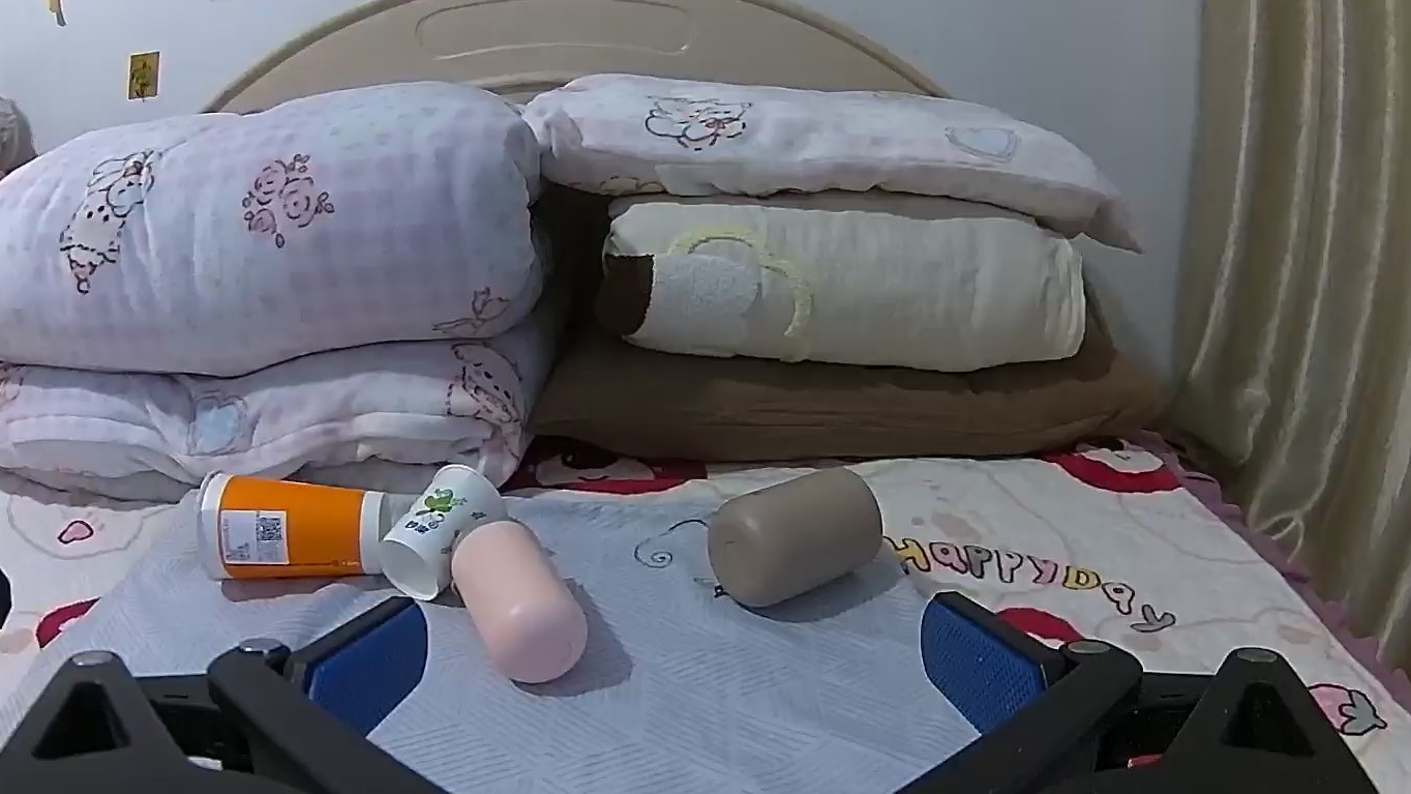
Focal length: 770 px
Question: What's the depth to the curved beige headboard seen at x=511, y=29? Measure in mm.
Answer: 1008 mm

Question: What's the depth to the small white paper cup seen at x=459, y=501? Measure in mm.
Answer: 526 mm

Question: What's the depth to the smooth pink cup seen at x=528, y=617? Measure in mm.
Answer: 425 mm

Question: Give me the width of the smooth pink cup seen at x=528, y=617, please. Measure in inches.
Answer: 2.4 in

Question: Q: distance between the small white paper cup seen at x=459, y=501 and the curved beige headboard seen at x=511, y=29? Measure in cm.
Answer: 80.3 cm

